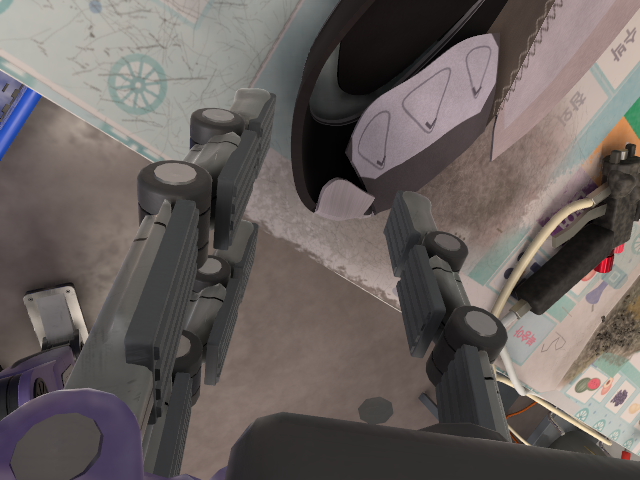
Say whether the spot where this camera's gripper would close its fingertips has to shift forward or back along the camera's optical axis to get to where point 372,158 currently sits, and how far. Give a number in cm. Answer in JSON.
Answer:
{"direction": "forward", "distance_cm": 9.8}

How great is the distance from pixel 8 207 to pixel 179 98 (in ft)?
2.724

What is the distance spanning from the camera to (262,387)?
1.328 m

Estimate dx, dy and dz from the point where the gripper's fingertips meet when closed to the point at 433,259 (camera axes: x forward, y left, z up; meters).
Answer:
(-0.022, -0.032, -0.011)

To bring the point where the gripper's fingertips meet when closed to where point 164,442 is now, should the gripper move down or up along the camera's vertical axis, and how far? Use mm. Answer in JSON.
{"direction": "down", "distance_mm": 51}

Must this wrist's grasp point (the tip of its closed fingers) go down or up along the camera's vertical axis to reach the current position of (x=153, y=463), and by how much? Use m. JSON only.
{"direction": "down", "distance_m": 0.054}

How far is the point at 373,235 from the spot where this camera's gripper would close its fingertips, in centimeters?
19.3

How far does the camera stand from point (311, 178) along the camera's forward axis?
0.821 ft

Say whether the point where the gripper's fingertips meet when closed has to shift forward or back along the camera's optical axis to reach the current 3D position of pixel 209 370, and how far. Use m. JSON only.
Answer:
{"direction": "back", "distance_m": 0.023}

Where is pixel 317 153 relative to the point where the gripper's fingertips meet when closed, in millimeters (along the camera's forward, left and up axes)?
(110, 4, 48)

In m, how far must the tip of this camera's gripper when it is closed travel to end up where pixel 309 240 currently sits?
0.165

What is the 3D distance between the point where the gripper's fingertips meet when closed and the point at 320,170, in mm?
112

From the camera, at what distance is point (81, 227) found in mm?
941

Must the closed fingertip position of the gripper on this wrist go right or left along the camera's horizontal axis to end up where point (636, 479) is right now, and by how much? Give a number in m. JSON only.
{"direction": "right", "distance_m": 0.016}

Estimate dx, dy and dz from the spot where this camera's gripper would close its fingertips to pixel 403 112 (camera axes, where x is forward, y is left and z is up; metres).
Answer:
(0.102, -0.047, 0.071)

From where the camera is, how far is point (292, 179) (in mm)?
295

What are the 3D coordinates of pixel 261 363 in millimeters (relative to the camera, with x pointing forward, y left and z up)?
(1291, 176, -371)

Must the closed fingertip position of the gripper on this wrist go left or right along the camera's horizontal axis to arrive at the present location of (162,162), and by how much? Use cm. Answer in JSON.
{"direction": "left", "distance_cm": 3.6}

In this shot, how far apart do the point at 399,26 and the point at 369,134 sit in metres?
0.085

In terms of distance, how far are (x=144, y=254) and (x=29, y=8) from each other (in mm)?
208
